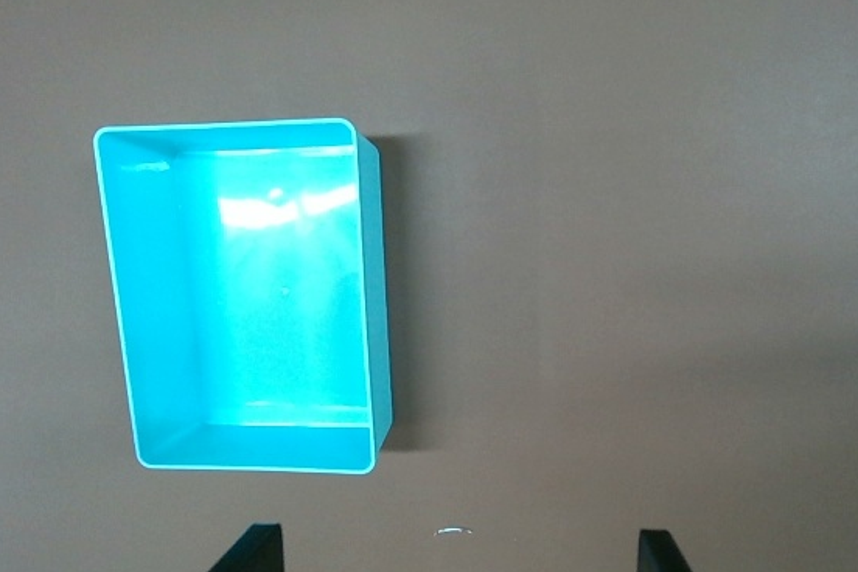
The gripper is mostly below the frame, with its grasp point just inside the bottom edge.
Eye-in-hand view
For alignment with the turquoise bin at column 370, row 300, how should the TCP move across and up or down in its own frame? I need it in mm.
Go 112 mm left and 60 mm up.

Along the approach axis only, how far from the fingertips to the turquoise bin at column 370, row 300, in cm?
It's 41.2 cm.

